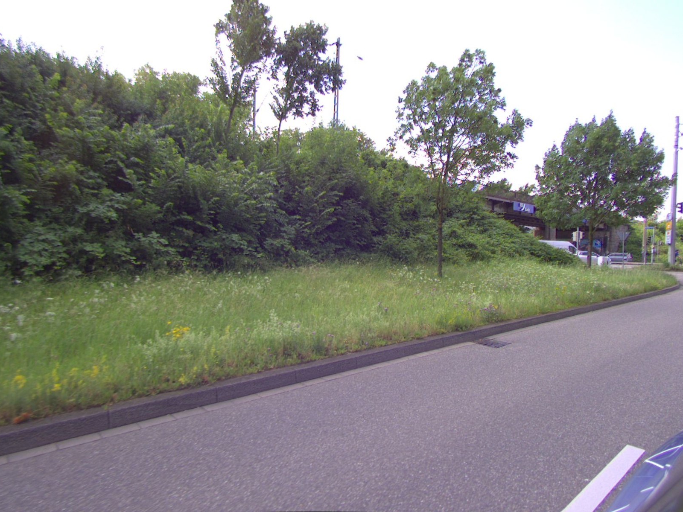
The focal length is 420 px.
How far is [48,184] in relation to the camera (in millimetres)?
8462

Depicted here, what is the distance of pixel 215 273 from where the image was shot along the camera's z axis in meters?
10.00

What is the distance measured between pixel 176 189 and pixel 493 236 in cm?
1872

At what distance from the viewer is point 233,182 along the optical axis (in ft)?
40.8

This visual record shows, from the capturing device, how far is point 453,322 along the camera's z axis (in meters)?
7.47

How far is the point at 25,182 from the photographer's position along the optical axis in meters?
9.29

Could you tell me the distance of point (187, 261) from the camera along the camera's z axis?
32.7 ft

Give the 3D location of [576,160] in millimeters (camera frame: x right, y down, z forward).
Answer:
(13431, -5275, 25088)

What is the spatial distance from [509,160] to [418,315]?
8.98m

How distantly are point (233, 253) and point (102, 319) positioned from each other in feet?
16.6

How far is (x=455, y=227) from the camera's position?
80.5 ft

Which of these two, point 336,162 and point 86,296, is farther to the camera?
point 336,162

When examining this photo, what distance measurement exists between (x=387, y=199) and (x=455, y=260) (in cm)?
399

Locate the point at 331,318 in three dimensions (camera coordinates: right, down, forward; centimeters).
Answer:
(-19, 102, 716)

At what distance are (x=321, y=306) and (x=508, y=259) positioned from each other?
646 inches

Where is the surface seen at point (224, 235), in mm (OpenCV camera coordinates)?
(-3177, -528, 11295)

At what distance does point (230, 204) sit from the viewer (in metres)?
11.2

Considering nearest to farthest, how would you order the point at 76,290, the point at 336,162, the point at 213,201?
the point at 76,290
the point at 213,201
the point at 336,162

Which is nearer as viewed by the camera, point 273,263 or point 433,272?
point 273,263

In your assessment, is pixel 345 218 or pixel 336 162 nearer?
pixel 345 218

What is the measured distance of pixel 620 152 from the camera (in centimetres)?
2280

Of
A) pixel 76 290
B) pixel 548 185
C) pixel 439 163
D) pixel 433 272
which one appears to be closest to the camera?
pixel 76 290

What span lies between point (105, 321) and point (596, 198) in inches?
1026
